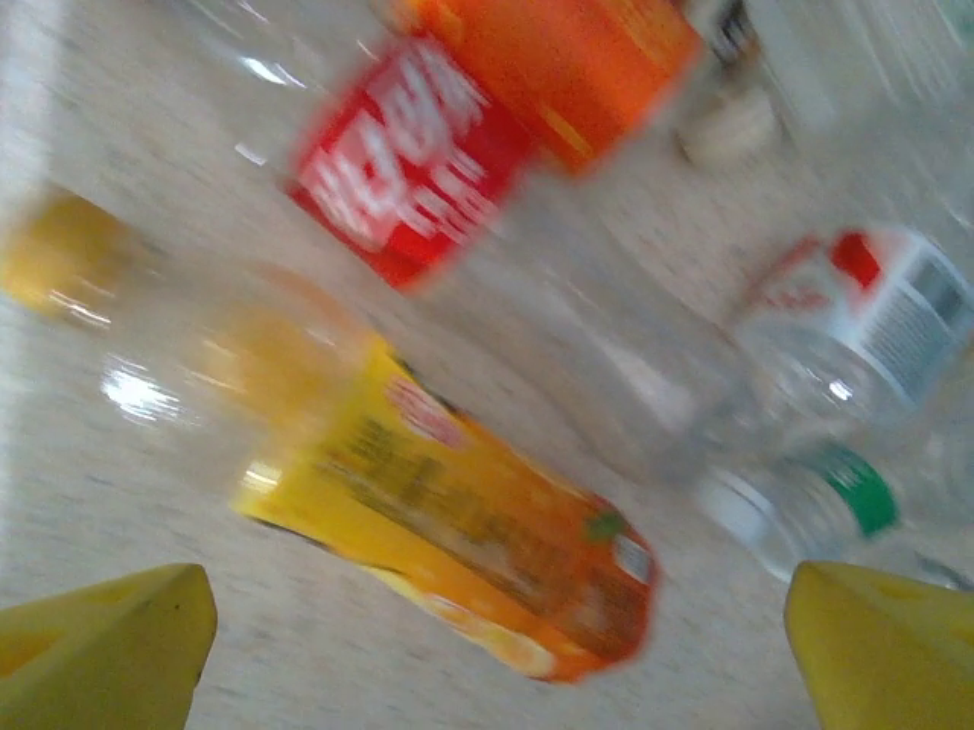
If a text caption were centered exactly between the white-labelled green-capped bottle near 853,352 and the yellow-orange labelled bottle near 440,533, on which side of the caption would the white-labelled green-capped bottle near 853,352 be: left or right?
right
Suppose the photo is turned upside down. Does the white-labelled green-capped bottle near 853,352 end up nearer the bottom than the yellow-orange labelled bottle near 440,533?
yes
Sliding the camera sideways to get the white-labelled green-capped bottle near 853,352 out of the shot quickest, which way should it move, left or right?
left
